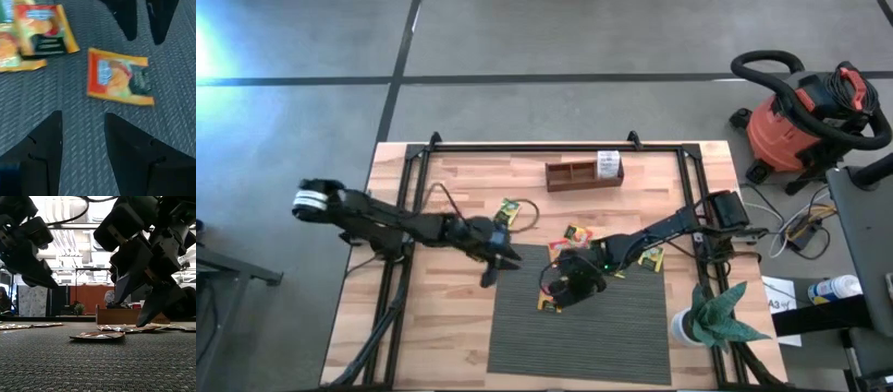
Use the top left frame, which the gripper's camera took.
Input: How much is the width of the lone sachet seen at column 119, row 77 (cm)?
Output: About 7cm across.
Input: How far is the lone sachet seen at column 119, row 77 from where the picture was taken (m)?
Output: It's about 0.23m away.
